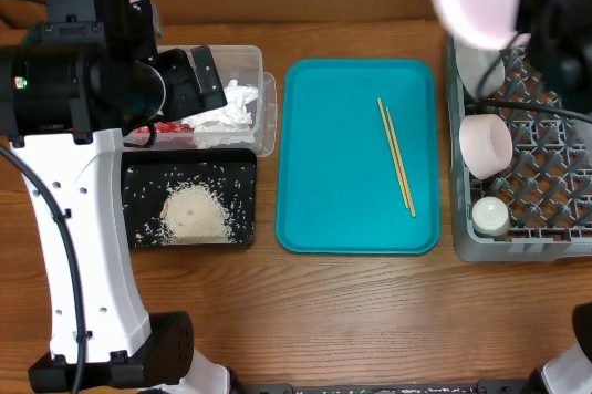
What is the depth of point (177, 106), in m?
0.528
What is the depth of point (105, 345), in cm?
38.4
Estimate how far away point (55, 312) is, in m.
0.381
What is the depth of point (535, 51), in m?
0.471
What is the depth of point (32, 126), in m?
0.352
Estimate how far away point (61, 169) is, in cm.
35.9
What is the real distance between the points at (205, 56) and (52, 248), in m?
0.263
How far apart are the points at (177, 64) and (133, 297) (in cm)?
24.3
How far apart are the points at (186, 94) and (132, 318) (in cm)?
23.6
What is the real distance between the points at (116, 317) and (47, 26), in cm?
23.5
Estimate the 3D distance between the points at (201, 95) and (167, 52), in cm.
5.4
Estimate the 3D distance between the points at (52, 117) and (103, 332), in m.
0.162
